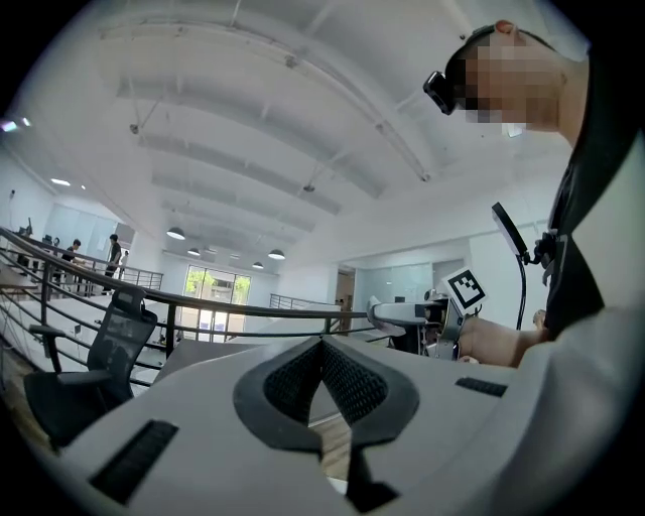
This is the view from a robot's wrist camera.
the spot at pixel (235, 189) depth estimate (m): 3.89
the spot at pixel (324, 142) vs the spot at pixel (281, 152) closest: spot at pixel (324, 142)
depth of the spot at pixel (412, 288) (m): 4.28
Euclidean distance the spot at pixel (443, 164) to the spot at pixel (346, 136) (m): 1.87
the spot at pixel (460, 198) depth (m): 2.04
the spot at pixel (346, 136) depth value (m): 2.18
